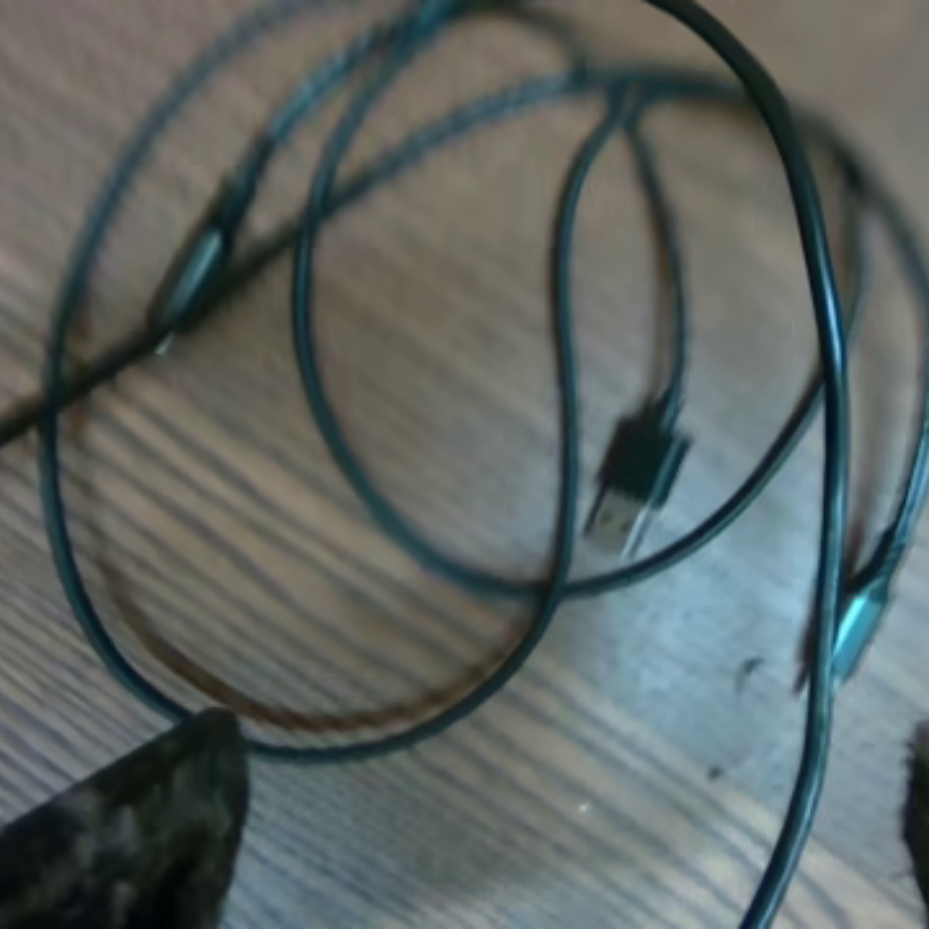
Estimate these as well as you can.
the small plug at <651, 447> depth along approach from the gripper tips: 10 cm
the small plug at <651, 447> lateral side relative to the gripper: right
